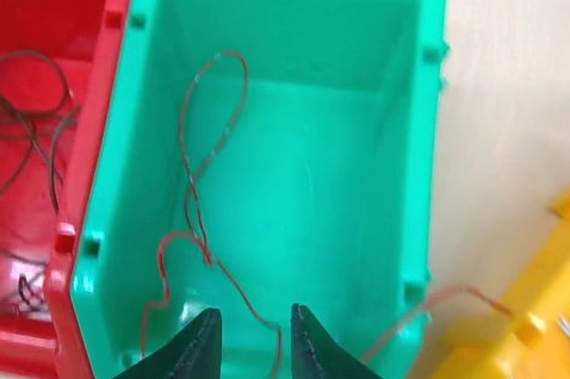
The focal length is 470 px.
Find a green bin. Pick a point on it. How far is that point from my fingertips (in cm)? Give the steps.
Where the fingertips would meet: at (255, 318), depth ≈ 14.9 cm
Green bin: at (365, 111), depth ≈ 24.3 cm
Forward = object depth - fingertip depth = 24.3 - 14.9 = 9.4 cm
Right of the fingertips ≈ 5.4 cm
Down from the fingertips ≈ -9.4 cm
Total distance = sqrt(forward^2 + right^2 + down^2) = sqrt(9.4^2 + 5.4^2 + (-9.4)^2) = 14.3 cm
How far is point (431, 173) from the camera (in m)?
0.163
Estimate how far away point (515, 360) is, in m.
0.156
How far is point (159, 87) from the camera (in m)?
0.190
